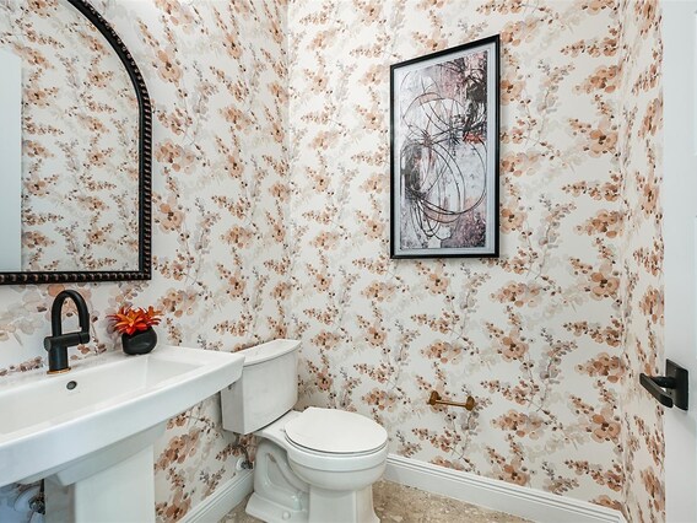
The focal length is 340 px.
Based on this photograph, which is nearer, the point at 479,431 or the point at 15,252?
the point at 15,252

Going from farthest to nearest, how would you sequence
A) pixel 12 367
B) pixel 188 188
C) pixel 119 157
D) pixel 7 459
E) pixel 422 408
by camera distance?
pixel 422 408 > pixel 188 188 > pixel 119 157 > pixel 12 367 > pixel 7 459

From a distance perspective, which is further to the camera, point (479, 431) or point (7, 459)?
point (479, 431)

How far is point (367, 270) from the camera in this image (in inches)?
71.9

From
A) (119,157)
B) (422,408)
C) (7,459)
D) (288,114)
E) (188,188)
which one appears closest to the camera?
(7,459)

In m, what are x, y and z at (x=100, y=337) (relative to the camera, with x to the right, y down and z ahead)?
(-0.82, 0.25, 1.13)

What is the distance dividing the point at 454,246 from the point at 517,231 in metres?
0.27

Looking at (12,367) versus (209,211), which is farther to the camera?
(209,211)

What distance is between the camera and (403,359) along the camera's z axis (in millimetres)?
1731

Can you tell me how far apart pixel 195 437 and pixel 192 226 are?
2.91 feet

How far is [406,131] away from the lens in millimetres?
1712

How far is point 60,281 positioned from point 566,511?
2063mm

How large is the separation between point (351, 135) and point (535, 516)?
2000 millimetres

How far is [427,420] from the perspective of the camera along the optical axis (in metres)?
1.68

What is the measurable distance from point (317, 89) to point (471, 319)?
5.02 ft

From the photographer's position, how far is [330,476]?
4.23 feet

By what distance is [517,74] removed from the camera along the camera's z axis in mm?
1491

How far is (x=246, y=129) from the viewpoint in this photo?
1719 mm

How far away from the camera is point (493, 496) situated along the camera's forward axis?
153 centimetres

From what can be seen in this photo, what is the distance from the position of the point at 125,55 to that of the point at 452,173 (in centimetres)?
137

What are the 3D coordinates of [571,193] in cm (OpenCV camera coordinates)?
(93, -28, 141)

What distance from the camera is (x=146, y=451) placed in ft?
3.08

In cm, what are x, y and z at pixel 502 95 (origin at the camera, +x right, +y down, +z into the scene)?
(70, -75, 152)
